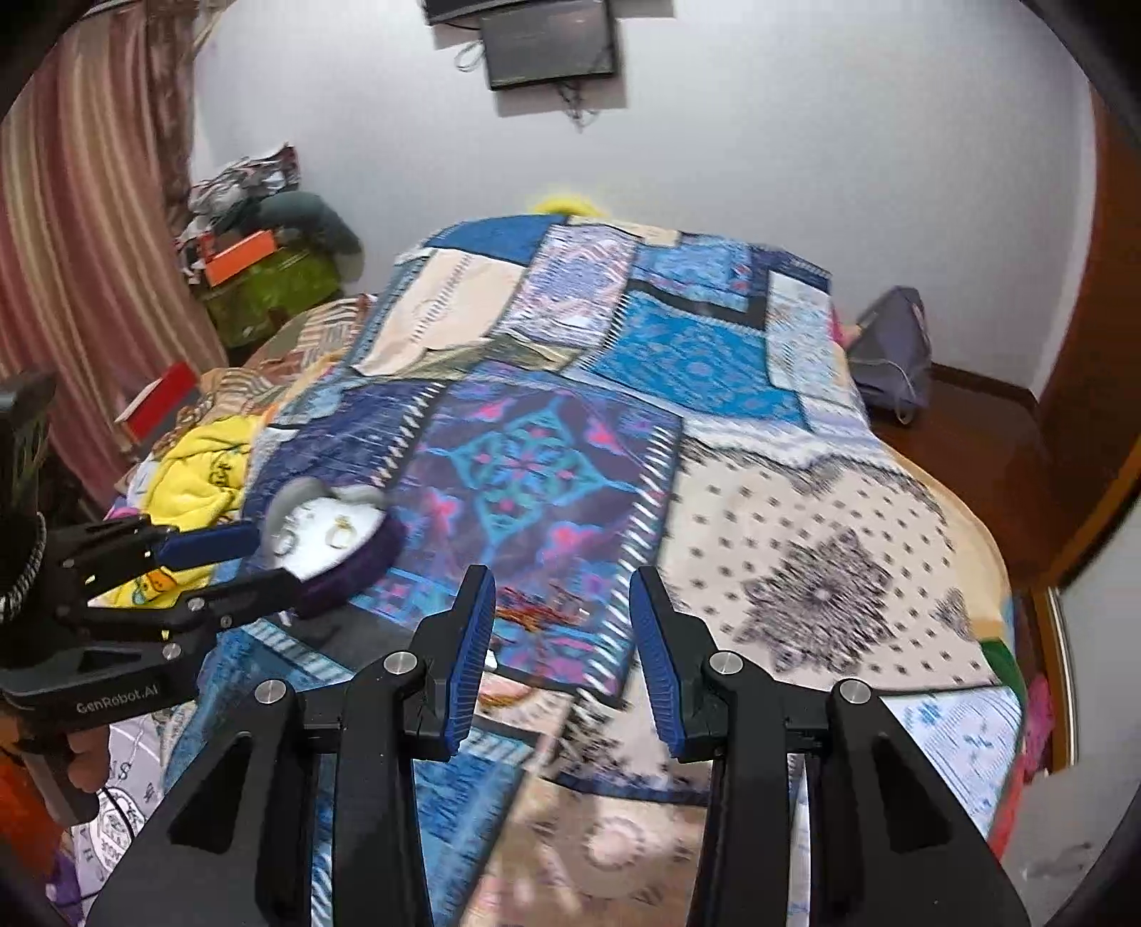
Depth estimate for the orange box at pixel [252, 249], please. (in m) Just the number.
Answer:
1.140
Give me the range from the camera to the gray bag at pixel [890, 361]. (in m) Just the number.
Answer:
1.020
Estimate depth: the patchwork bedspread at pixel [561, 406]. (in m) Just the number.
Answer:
0.352
